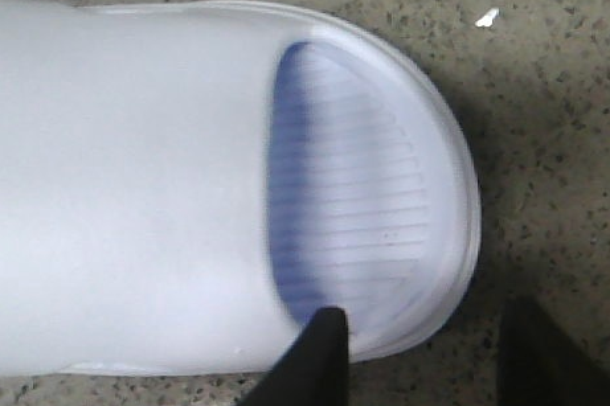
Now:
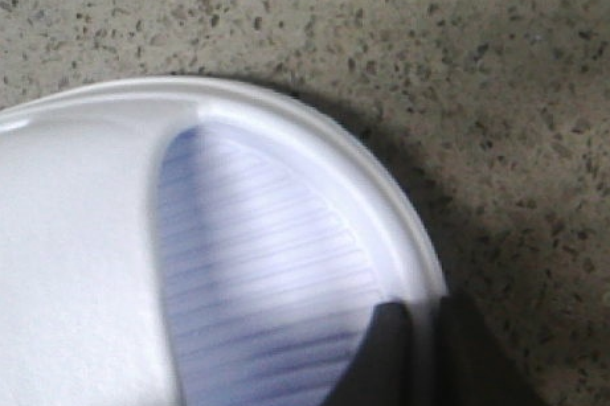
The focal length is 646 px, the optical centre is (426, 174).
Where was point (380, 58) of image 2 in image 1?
[412, 15]
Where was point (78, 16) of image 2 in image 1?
out of view
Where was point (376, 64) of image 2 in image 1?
[409, 18]
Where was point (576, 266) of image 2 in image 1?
[554, 181]
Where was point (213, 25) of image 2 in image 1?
out of view
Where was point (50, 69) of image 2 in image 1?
[147, 1]
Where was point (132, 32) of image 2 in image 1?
out of view
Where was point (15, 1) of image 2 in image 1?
out of view
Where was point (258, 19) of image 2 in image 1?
out of view
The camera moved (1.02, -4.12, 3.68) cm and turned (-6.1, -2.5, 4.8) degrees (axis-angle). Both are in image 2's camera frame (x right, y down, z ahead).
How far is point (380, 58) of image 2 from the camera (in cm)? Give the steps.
Same point in image 1: (412, 15)
Lens distortion: small
Without the rotation = (412, 15) rotated by (6.1, 2.5, -4.8) degrees = (424, -59)
Shift in y = -59 − 58 = -117 px
Pixels from centre = -59 − 174 = -233 px
Depth = (focal length × move down − pixels from centre × move ahead) ÷ shift = (646 × (-4.12) − (-233) × 3.68) ÷ (-117) = (-2661.52 − (-857.44)) ÷ (-117) = -1804.08 ÷ (-117) = 15.4 cm
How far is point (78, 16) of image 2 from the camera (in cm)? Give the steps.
Same point in image 1: out of view, so can't triangulate
Depth ≈ 16.0 cm
